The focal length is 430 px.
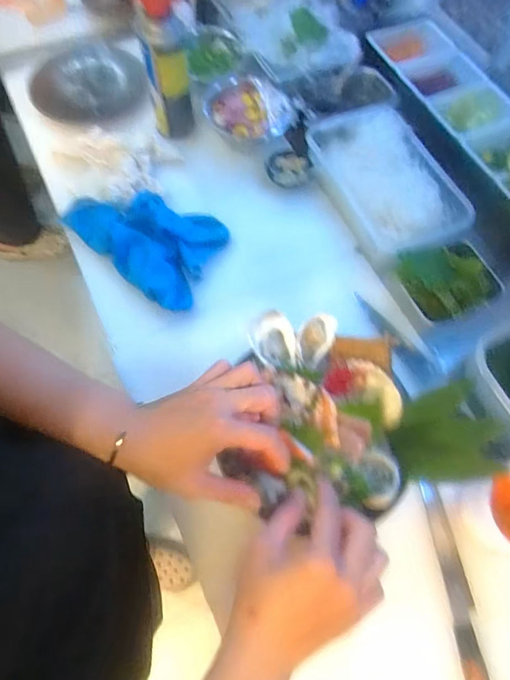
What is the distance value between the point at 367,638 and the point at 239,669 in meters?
0.26

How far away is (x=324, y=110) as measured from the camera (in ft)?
2.59

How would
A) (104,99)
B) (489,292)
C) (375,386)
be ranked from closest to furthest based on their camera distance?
(375,386) < (489,292) < (104,99)

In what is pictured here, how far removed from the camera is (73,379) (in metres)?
0.36

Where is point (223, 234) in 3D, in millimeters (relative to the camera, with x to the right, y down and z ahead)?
(-47, -159, 645)

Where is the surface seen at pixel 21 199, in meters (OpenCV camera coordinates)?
(-0.808, -0.486, 1.481)

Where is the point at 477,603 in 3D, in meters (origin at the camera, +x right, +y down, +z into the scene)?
(0.245, 0.290, 0.472)

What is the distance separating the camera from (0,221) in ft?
5.01

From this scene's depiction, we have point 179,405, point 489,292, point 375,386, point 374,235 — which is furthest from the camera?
point 374,235

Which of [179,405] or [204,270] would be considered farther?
[204,270]

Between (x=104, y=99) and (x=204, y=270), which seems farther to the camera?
(x=104, y=99)

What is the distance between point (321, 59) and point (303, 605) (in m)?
0.77

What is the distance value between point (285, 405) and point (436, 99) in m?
0.61

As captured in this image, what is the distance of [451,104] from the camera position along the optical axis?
28.76 inches

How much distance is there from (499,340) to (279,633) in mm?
449

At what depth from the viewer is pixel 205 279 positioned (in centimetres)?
62.4

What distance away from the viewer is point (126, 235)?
60.8cm

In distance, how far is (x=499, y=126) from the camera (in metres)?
0.69

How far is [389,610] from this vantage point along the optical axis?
510 millimetres

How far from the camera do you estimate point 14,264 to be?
164.8 centimetres

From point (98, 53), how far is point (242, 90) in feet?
0.89

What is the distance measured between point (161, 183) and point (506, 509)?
0.62 m

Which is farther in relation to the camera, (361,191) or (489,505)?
(361,191)
